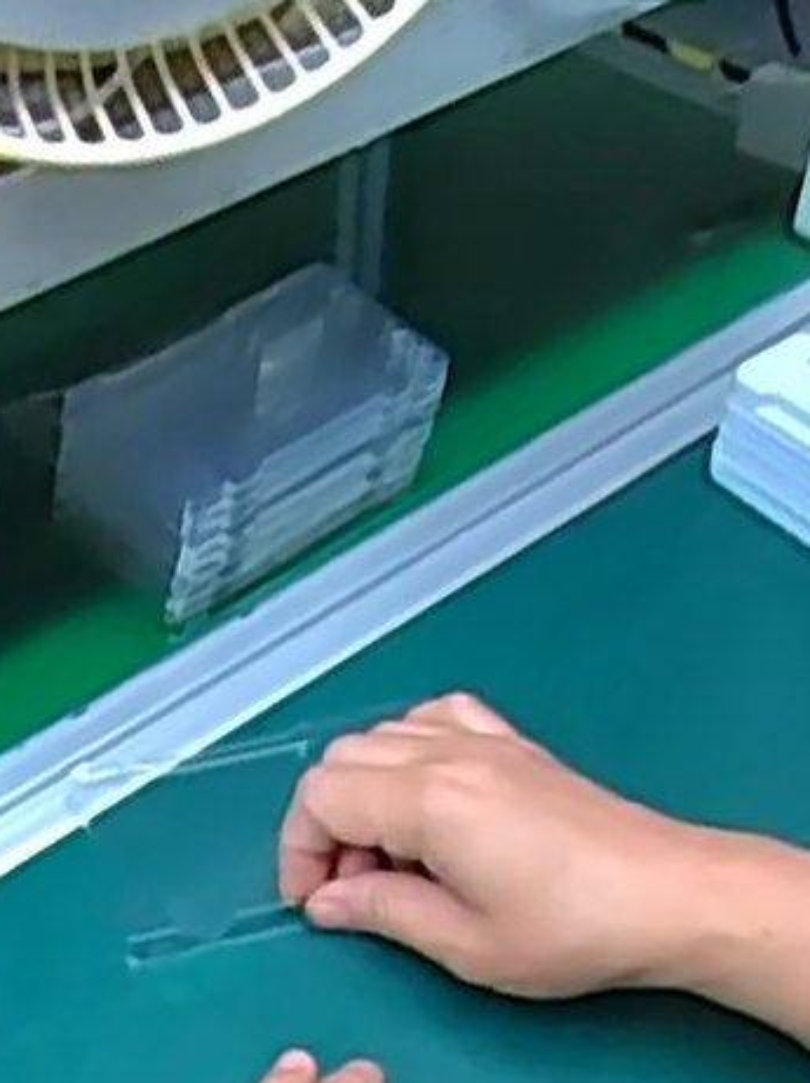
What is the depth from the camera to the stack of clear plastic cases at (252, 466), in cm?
66.4
